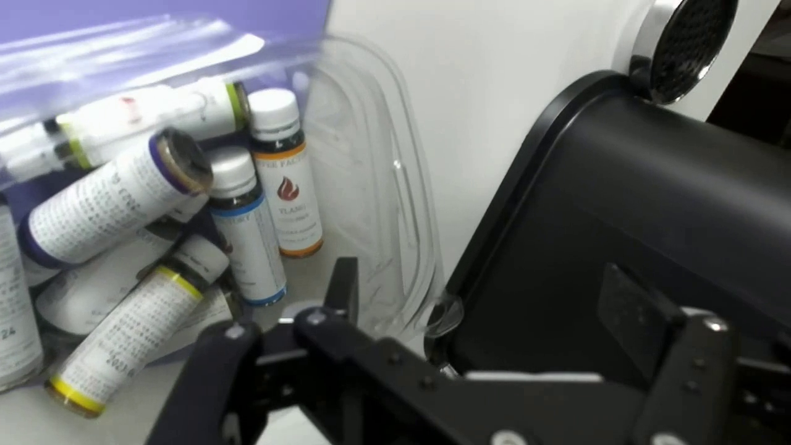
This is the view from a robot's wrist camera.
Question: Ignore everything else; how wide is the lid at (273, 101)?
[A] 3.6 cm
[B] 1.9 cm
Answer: B

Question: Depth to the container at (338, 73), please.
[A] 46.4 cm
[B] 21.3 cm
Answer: B

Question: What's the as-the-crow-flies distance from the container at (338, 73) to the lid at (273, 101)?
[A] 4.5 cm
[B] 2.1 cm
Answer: A

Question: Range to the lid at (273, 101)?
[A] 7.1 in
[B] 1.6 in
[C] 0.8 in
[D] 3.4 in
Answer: A

